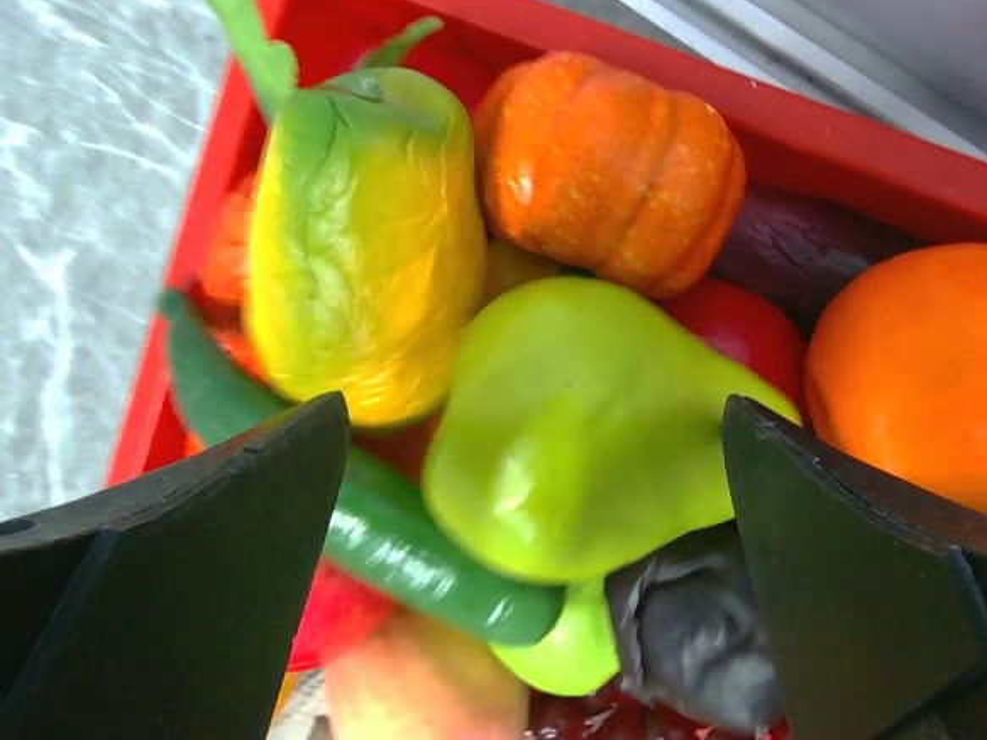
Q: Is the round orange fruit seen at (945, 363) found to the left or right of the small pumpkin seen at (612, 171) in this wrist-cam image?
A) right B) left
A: A
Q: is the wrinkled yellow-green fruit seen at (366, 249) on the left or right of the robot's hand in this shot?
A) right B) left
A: B
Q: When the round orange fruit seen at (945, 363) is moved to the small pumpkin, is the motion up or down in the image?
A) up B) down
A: A
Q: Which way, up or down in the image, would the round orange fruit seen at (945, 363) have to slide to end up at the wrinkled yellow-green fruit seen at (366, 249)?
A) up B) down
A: A
